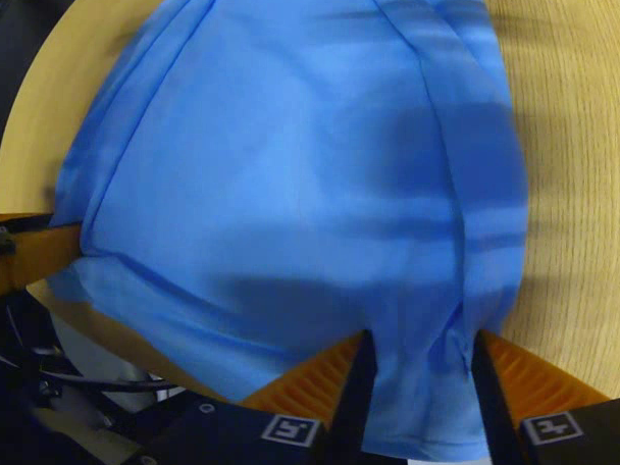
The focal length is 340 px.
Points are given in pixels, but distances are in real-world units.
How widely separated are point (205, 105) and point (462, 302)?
170 millimetres

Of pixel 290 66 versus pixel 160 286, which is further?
pixel 160 286

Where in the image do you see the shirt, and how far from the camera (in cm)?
[292,130], 14.5 cm

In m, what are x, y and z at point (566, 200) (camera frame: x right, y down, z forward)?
(0.109, -0.014, 0.108)

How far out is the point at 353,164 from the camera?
0.136m

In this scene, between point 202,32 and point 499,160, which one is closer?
point 499,160

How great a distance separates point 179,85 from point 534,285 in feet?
0.739

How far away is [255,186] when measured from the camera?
0.496 feet

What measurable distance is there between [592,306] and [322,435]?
0.130 meters

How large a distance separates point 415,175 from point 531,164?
5.3cm

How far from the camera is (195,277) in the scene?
0.531 feet

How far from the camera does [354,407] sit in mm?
98

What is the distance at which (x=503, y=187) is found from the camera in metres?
0.114

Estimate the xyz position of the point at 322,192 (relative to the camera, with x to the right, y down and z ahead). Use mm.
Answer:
(5, -20, 141)

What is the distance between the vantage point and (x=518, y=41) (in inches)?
4.41

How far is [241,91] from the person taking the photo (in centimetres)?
15.5

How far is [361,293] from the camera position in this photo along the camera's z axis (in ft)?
0.445
